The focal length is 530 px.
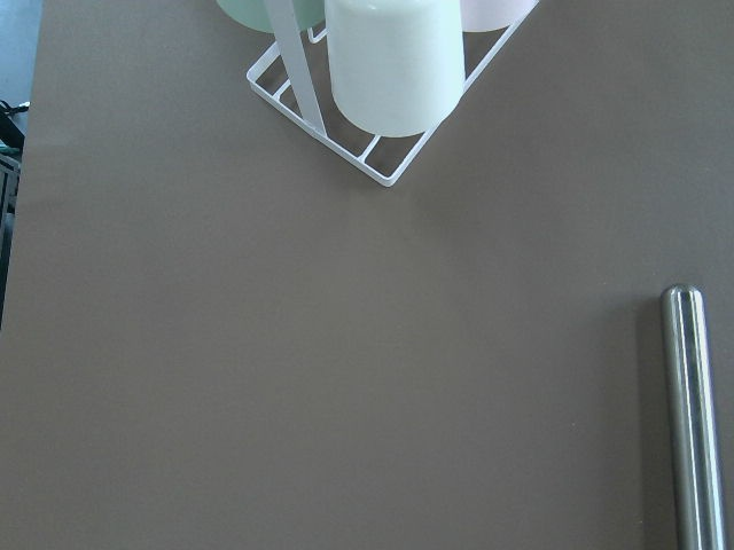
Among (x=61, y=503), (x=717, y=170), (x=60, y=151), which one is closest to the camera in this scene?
(x=61, y=503)

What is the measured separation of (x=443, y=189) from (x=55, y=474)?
323mm

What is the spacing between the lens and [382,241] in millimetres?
370

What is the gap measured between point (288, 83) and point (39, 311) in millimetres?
239

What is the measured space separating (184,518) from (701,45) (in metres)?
0.49

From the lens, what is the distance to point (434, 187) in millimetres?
376

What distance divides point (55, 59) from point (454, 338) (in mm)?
368

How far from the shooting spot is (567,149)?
37.6cm

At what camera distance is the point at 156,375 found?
1.178ft

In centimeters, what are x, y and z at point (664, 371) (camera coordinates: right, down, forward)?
(19.1, 6.0, 34.3)

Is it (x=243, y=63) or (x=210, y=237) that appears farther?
(x=243, y=63)

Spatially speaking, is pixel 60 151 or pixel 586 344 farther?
pixel 60 151

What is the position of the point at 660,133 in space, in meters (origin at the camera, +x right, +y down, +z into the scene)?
(0.206, -0.102, 0.376)

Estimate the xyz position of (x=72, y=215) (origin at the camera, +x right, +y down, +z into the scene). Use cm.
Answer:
(-21.2, -4.5, 38.4)

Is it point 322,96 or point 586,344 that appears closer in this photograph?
point 586,344

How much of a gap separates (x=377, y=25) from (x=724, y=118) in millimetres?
288

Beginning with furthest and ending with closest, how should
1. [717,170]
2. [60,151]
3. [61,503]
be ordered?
1. [60,151]
2. [717,170]
3. [61,503]

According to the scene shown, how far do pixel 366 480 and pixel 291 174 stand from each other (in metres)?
0.21

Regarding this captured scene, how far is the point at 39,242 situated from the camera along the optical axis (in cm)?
38.1

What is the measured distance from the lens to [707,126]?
375 millimetres

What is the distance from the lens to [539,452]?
1.109ft

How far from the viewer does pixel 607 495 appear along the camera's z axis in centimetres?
33.1

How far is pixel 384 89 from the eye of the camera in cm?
26.2
